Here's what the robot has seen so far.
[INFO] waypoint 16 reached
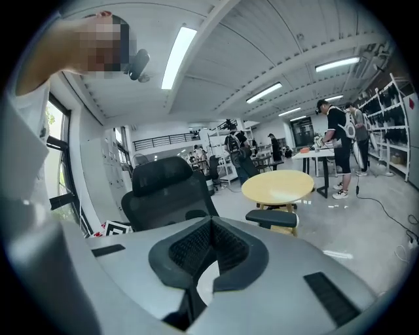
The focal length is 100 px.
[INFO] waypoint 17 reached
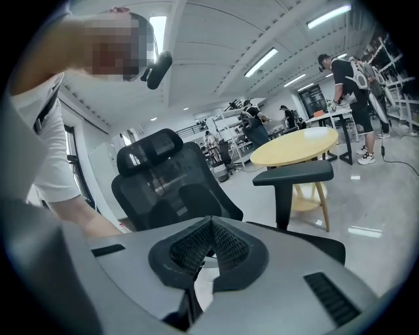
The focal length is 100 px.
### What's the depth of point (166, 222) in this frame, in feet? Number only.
1.2

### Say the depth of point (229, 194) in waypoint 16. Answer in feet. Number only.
7.9

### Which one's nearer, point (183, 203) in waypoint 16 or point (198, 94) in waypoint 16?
point (183, 203) in waypoint 16

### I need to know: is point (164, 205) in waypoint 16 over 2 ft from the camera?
no

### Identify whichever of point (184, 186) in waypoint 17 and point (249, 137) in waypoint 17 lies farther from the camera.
point (249, 137) in waypoint 17

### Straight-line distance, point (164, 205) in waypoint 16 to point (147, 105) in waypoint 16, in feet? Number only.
9.6

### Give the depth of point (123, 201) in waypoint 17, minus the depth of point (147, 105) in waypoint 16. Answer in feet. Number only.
-5.9

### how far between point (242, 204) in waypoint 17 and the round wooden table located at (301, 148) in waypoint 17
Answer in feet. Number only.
3.7

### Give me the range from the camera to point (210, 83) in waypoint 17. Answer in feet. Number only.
8.3

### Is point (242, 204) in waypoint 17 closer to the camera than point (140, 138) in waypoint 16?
yes

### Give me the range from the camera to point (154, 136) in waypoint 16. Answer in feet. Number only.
17.0

